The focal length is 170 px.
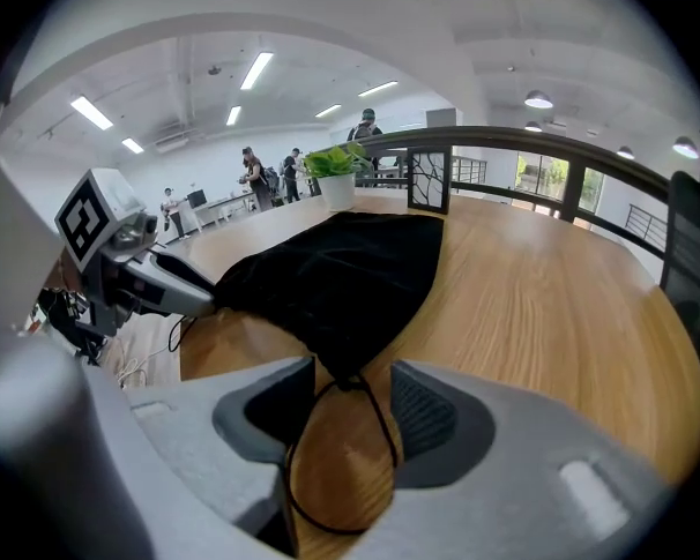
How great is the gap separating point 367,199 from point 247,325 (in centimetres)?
54.3

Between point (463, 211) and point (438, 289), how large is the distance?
323 mm

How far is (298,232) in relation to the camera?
35.8cm

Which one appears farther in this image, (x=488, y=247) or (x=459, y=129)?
(x=459, y=129)

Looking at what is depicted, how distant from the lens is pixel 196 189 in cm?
369.8

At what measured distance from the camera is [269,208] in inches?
108.32

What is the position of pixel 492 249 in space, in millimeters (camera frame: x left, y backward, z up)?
(-210, -213, 42)

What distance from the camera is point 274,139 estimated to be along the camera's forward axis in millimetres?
4128

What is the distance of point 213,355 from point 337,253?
0.570 ft

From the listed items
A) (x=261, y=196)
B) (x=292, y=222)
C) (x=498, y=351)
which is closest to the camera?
(x=498, y=351)

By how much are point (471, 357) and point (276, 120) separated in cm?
655.1

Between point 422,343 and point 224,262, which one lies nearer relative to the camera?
point 422,343

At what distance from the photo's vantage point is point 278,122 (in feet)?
12.914

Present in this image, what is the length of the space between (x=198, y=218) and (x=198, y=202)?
51.1 cm

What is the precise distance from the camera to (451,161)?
11.25 inches

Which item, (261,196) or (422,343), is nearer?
(422,343)

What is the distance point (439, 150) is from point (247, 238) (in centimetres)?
48.1

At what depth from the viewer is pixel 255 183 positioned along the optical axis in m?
2.436

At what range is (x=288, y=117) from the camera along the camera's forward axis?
3.953 meters

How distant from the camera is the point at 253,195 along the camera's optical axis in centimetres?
256.7

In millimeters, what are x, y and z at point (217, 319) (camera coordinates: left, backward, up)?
(146, -165, -45)

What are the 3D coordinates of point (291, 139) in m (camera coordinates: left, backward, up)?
(1.829, -4.368, 4.400)

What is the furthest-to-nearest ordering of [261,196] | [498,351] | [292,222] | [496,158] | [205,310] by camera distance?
[496,158]
[261,196]
[292,222]
[205,310]
[498,351]
